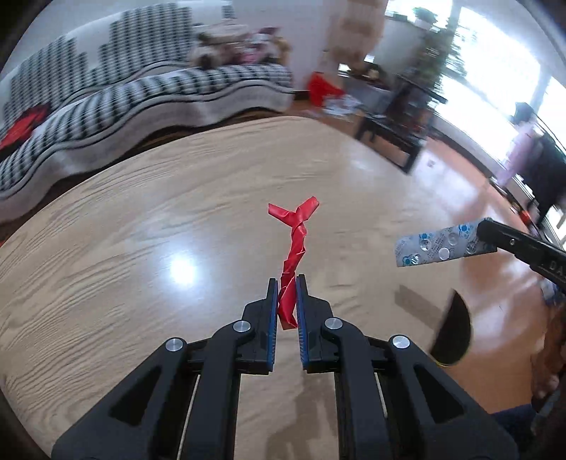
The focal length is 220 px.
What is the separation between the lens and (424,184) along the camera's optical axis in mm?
1331

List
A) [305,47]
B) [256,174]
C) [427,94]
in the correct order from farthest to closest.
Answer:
[305,47], [427,94], [256,174]

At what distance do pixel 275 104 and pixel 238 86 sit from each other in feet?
0.740

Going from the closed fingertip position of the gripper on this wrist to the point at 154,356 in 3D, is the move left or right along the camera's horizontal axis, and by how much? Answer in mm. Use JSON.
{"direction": "left", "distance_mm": 45}

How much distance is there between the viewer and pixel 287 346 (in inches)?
7.25

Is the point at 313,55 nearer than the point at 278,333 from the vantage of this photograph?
No

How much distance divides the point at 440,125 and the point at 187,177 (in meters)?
3.447

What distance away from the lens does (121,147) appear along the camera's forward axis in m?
0.564

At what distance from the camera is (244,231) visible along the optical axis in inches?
10.33

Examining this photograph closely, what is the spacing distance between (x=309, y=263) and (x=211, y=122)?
0.742 meters

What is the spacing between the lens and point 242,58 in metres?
0.779

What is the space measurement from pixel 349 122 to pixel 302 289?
2043mm

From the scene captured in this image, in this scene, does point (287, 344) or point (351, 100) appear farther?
point (351, 100)

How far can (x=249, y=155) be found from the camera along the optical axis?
36.9 cm

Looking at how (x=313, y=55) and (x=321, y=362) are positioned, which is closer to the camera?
(x=321, y=362)

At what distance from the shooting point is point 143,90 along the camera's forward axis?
537 millimetres

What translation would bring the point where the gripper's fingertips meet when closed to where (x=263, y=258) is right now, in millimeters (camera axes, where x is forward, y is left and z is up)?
(113, 23, 3)

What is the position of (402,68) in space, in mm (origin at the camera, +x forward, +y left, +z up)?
(1675, -1346, 1831)

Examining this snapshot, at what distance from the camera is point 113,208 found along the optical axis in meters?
0.249

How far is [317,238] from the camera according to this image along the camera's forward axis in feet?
0.897

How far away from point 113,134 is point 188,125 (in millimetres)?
292

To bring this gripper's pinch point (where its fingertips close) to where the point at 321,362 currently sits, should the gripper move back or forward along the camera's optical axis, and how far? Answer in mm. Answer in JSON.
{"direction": "back", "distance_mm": 65}

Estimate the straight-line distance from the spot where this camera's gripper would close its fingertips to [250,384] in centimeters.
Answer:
11.0

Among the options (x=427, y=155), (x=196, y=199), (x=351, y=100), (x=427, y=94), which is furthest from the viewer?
(x=351, y=100)

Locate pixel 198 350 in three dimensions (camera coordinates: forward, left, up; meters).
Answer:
(0.069, 0.032, -0.046)

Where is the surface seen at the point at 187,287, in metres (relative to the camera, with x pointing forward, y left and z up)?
(0.205, 0.100, -0.060)

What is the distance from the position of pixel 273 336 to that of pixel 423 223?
364 mm
